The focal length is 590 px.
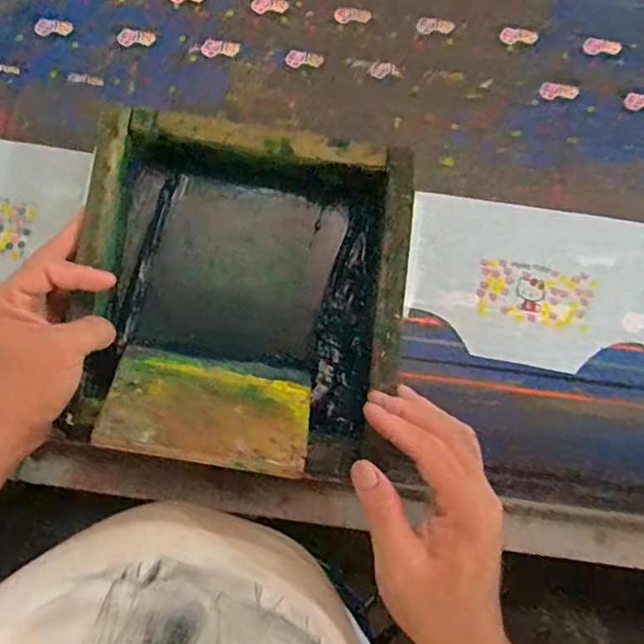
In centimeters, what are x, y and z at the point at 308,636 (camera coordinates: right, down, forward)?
(-0.9, 17.9, 34.0)

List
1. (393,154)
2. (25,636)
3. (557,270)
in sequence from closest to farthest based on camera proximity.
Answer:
(25,636) < (393,154) < (557,270)

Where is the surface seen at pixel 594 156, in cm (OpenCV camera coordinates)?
(23.6, -14.6, 54.4)

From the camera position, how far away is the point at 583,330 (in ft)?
1.697

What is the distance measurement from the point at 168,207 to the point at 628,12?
0.465 meters

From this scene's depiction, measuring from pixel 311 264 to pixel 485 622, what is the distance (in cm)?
28.2

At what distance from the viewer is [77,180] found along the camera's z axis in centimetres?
47.2

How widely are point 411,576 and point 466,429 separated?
0.103 m

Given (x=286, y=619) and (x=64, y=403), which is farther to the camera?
(x=64, y=403)

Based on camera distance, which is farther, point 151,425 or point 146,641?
point 151,425

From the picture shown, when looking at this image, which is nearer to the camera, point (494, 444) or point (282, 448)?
point (282, 448)

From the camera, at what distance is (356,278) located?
0.488 metres

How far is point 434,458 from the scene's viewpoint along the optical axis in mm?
368

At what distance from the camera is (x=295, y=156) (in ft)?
1.509

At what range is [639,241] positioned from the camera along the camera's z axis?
0.529 meters

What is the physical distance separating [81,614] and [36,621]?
0.076 ft

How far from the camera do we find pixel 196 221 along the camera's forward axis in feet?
1.592

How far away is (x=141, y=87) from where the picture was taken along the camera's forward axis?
0.503 m

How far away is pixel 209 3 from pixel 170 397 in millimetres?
368

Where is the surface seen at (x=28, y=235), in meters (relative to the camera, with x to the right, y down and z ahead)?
(-0.248, -0.073, 0.468)

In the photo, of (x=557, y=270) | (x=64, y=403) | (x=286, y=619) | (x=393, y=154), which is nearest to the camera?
(x=286, y=619)

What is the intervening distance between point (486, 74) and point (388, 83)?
0.294 feet

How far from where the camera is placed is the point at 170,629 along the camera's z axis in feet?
0.981
